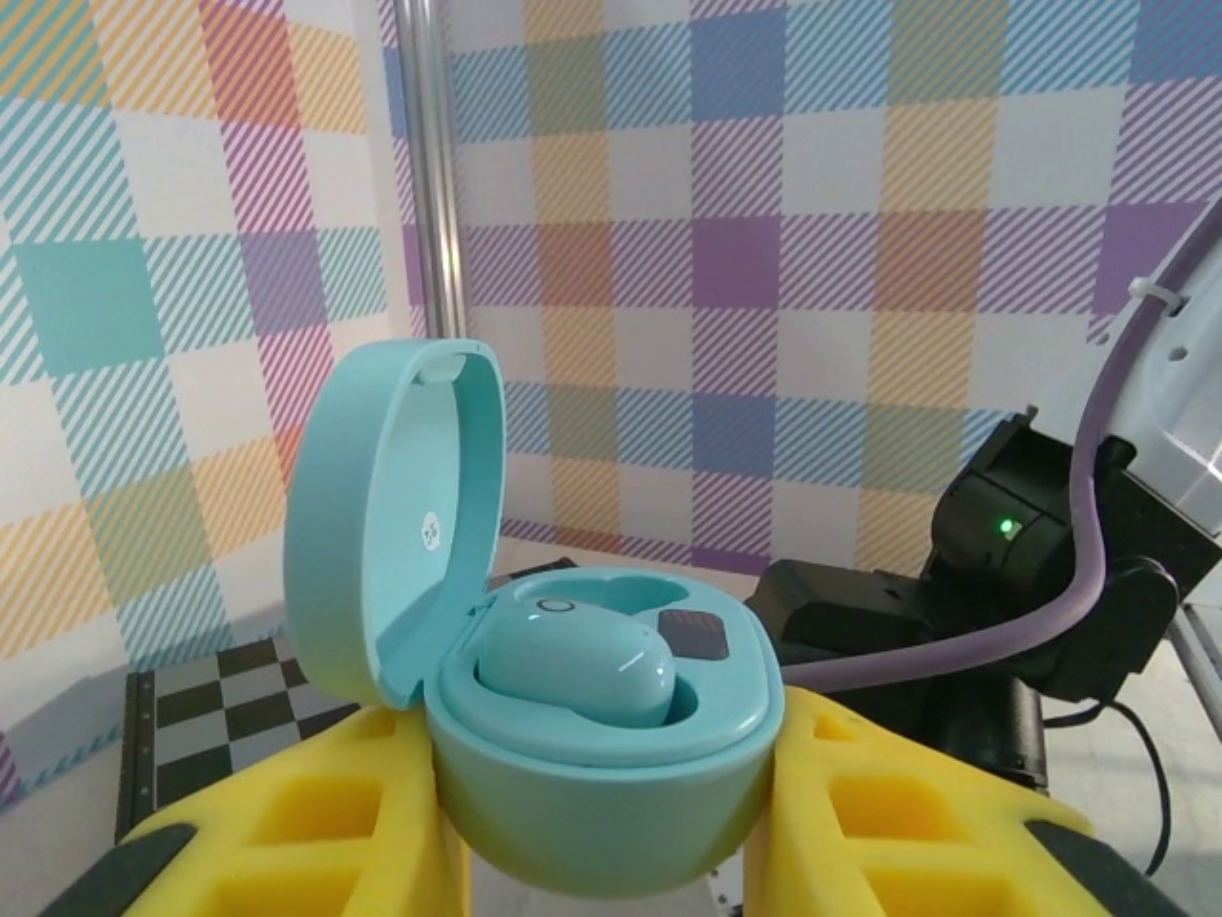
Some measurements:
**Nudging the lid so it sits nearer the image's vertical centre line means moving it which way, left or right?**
Right.

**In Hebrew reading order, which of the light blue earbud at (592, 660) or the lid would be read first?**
The light blue earbud.

